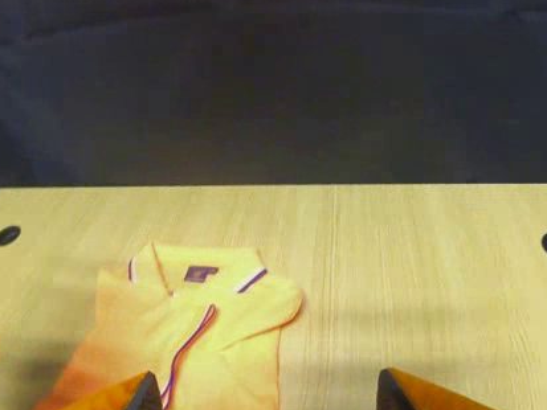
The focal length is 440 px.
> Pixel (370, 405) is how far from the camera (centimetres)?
33.8
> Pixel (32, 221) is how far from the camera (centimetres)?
65.0
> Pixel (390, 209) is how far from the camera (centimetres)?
58.7
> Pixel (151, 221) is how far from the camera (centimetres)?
62.0
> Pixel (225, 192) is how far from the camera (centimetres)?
66.4
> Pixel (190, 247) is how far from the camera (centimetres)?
55.0
